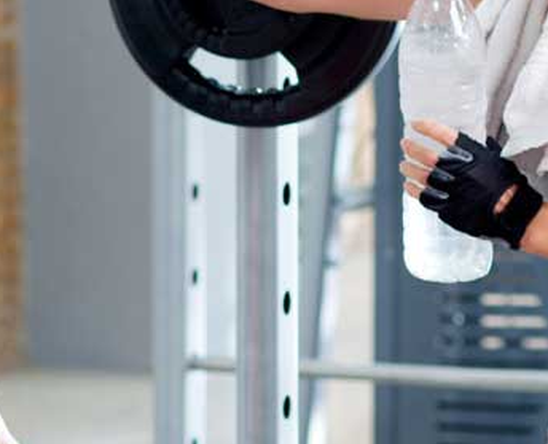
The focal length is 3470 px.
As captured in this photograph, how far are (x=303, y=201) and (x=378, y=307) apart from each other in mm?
662

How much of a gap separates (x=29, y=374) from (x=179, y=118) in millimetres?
4366

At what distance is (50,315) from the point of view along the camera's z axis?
9.55 m

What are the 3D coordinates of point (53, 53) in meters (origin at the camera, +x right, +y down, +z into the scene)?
(-0.59, -0.45, 9.30)

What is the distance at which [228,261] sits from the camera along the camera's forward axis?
30.0 ft

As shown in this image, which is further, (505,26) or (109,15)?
(109,15)

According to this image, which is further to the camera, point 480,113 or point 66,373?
point 66,373

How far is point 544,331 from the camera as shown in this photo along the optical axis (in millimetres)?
5580

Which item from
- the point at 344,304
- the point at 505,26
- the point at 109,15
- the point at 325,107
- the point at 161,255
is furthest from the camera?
the point at 344,304

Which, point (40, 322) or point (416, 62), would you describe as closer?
point (416, 62)

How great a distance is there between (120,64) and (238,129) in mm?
5082

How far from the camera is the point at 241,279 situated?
13.4 ft

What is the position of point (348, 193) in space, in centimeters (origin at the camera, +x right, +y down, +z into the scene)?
(13, -5, 598)

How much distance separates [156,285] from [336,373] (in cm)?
32

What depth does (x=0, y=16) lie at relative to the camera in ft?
30.6

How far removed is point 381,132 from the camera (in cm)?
558

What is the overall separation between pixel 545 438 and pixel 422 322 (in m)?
0.27

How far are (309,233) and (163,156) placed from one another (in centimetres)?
83

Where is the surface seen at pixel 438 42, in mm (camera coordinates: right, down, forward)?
(157, -172, 3319)

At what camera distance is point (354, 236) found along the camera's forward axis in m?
12.1

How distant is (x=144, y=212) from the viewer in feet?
30.2

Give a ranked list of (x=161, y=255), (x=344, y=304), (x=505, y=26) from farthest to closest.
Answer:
(x=344, y=304), (x=161, y=255), (x=505, y=26)

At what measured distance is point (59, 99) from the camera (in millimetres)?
9329
